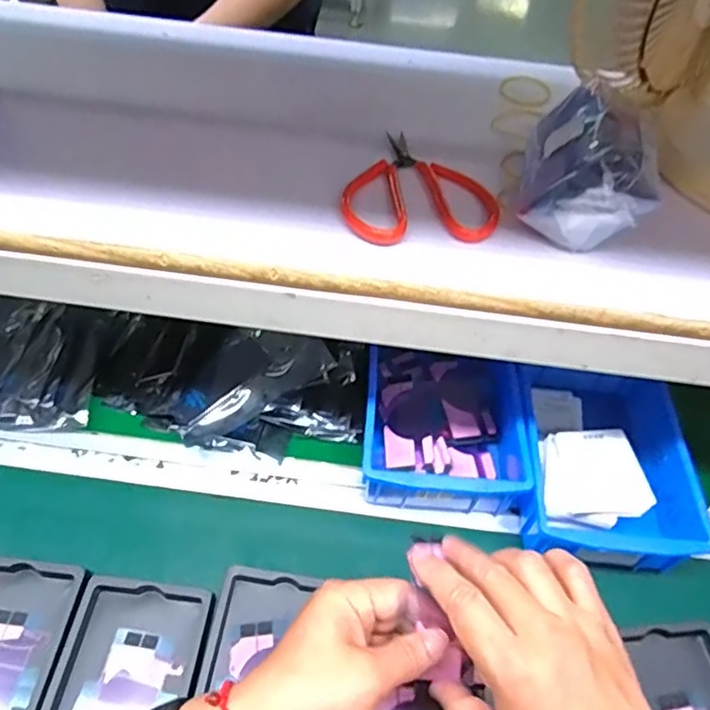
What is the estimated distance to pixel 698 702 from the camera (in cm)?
46.4

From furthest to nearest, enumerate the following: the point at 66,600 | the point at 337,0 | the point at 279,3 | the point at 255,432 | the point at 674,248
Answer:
the point at 337,0
the point at 279,3
the point at 255,432
the point at 66,600
the point at 674,248

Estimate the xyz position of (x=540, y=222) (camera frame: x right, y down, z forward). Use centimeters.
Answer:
(11.5, -8.2, 37.8)

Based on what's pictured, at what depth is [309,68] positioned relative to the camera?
0.509 m

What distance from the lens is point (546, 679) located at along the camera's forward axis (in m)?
0.284

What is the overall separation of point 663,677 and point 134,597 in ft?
1.387

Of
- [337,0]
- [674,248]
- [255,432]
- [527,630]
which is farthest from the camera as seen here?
[337,0]

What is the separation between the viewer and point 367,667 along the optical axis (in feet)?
1.010

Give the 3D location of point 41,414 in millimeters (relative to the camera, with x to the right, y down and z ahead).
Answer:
(-275, 52, 533)

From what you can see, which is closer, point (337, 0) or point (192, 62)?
point (192, 62)

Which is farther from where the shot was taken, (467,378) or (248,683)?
(467,378)

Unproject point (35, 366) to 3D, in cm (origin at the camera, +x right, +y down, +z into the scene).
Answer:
(-29.1, 1.0, 55.6)

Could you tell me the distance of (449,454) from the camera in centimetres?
52.9

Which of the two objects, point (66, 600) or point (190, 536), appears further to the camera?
point (190, 536)

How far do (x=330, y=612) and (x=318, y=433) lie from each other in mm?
231

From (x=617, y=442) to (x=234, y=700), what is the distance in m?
0.352

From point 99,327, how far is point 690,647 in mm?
575

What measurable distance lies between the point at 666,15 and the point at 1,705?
64.6 cm

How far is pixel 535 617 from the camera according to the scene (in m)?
0.306

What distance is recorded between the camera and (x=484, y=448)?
21.48 inches

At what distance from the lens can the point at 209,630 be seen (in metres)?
0.433

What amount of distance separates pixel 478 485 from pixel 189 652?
0.791 ft

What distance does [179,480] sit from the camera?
0.527 metres
